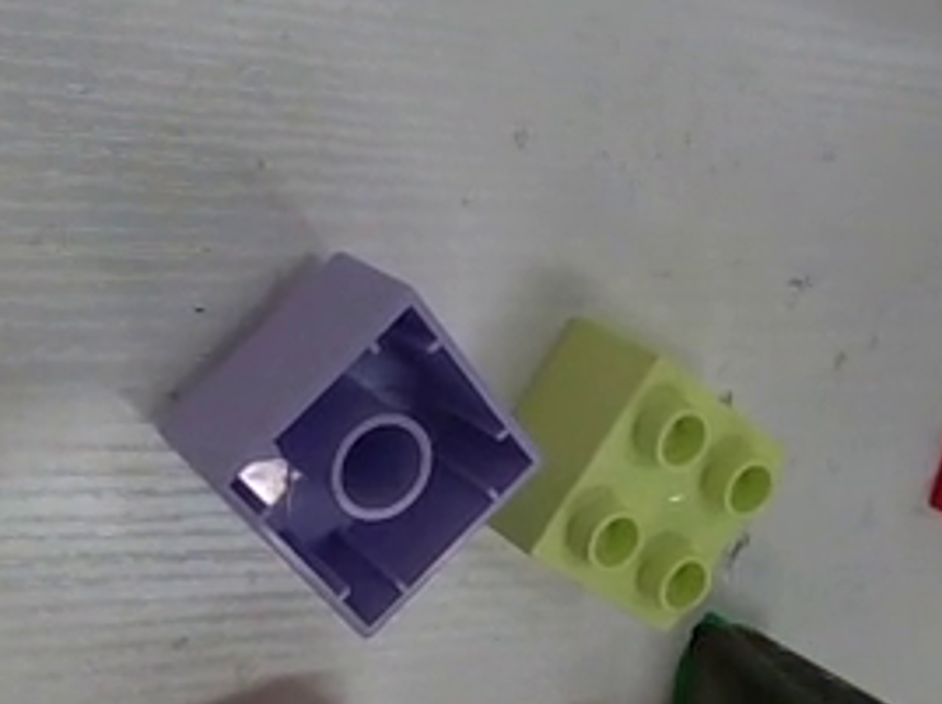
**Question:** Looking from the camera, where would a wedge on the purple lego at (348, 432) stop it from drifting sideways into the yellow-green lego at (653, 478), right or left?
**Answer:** right

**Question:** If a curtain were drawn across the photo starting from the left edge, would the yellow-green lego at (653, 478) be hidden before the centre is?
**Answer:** no

